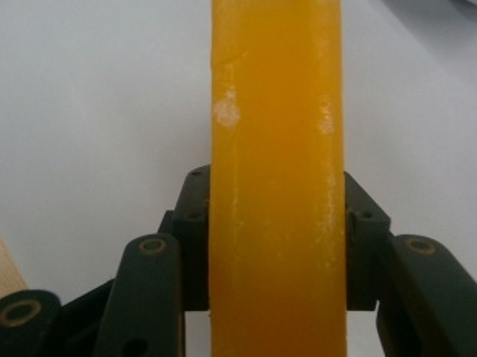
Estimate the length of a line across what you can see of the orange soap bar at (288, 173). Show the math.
Actual size ≈ 2.9 cm
Opposite edges: (212, 173), (342, 173)
Apparent size = 342 - 212 = 130 px
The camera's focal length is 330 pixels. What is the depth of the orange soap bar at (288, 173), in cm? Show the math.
Distance = focal length × actual size / apparent size = 330 × 2.9 / 130 = 7.4 cm
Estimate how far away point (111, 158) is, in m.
0.175
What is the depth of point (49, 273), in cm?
16.3
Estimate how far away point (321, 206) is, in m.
0.072
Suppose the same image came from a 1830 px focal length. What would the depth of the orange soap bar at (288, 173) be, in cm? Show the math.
Distance = focal length × actual size / apparent size = 1830 × 2.9 / 130 = 40.8 cm
